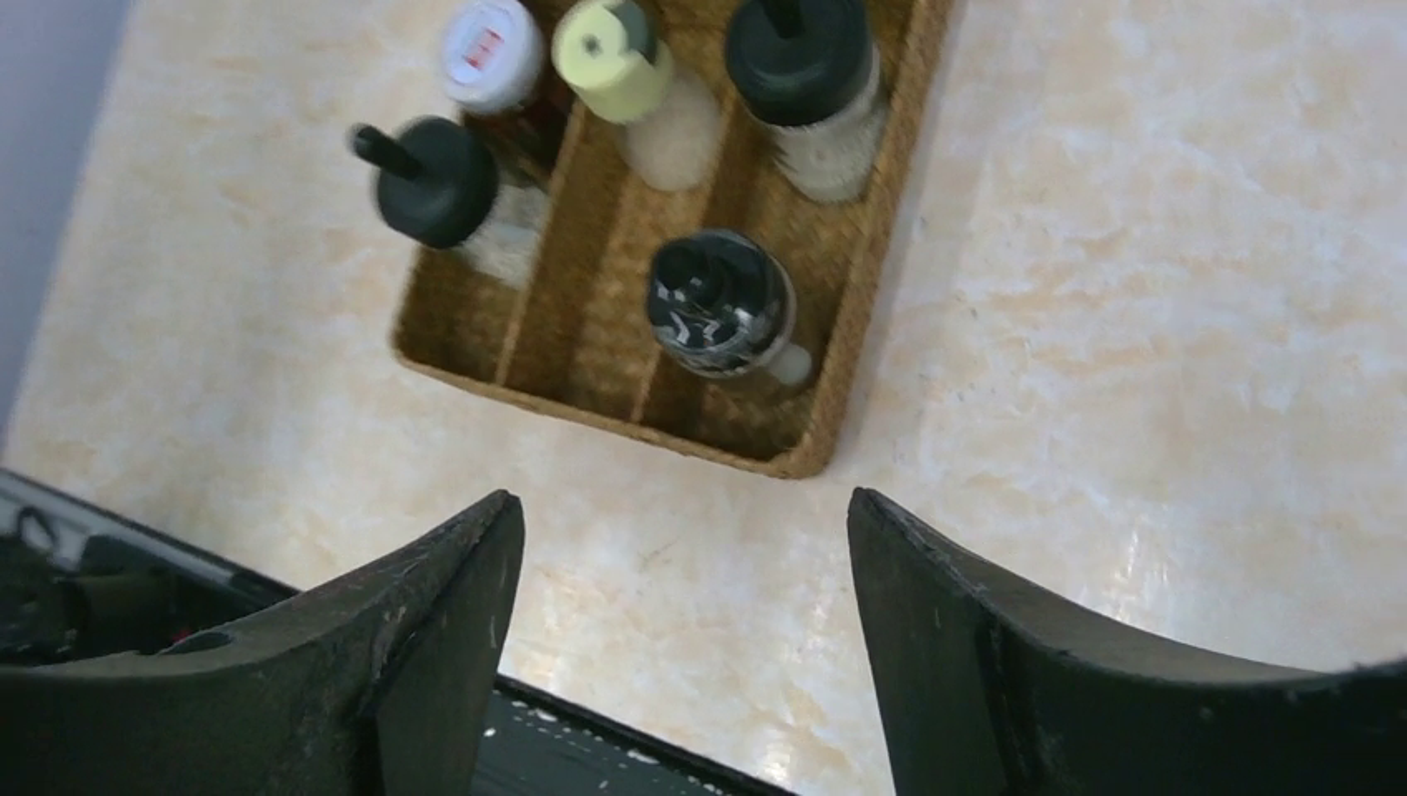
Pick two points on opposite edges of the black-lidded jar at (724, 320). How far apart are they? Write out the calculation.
Physical size ≈ 6.0 cm
Edges: (661, 344), (795, 294)
Apparent size = √((795 - 661)² + (344 - 294)²) = 143 px
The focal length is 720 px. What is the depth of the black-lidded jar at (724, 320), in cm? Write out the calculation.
Distance from the camera = focal length × physical size / apparent size = 720 × 6.0 / 143 = 30.2 cm
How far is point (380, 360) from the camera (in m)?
0.492
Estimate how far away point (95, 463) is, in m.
0.580
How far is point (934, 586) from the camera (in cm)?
9.5
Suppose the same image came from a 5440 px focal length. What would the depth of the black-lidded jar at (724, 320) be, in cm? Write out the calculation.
Distance from the camera = focal length × physical size / apparent size = 5440 × 6.0 / 143 = 228.3 cm
